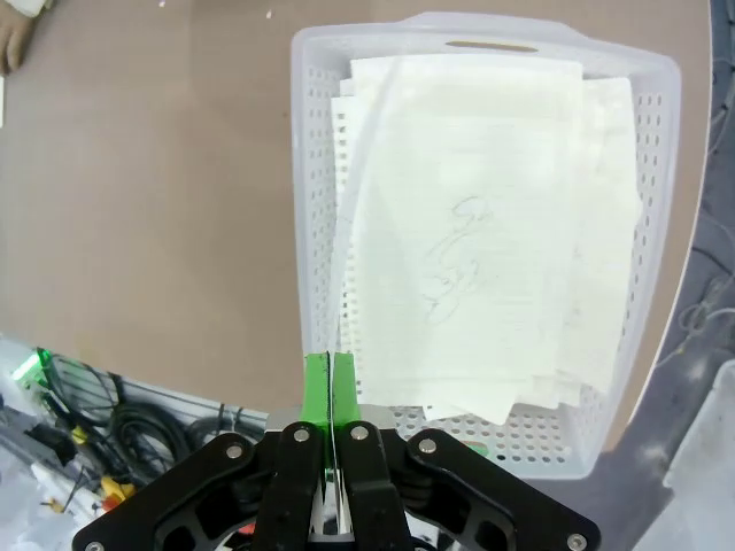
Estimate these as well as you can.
Find the depth of the white slotted basket near column 316, row 172. Use a full sentence. Answer: From the viewpoint of this photo, the white slotted basket near column 316, row 172 is 0.236 m away.
does the paper near column 488, row 230 sit further than 0.2 m away from the lens Answer: yep
the depth at pixel column 180, row 85? Use a full sentence. Answer: Relative to the camera, pixel column 180, row 85 sits at a depth of 0.289 m.
What's the camera's distance to pixel column 71, row 284? Use a full sentence. Answer: Pixel column 71, row 284 lies at roughly 0.394 m from the camera.
